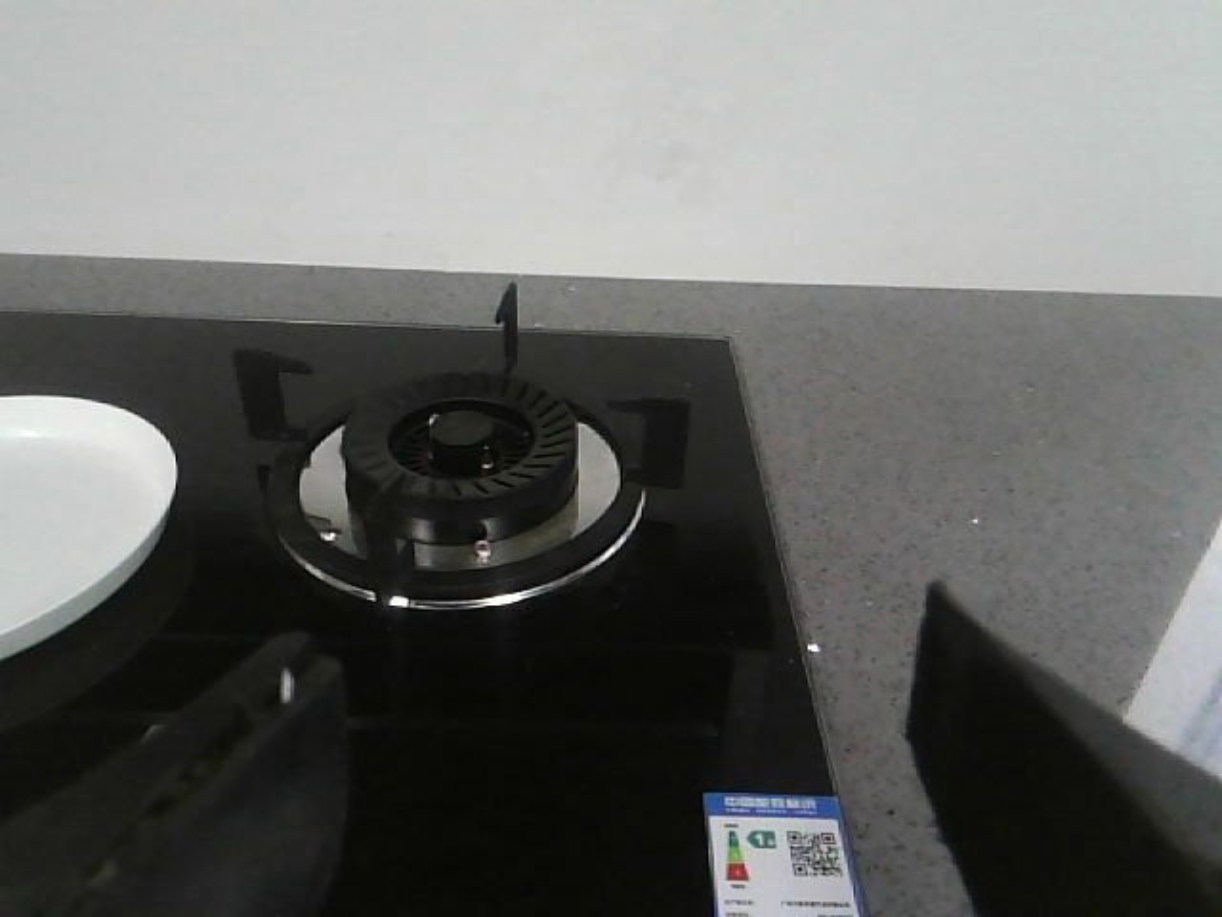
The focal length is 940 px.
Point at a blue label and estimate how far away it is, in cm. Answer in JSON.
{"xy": [781, 849], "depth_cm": 30.4}
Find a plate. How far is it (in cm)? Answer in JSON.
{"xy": [67, 509], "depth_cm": 41.6}
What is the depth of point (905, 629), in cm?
39.9
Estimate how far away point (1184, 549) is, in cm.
45.5
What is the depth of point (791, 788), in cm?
32.3
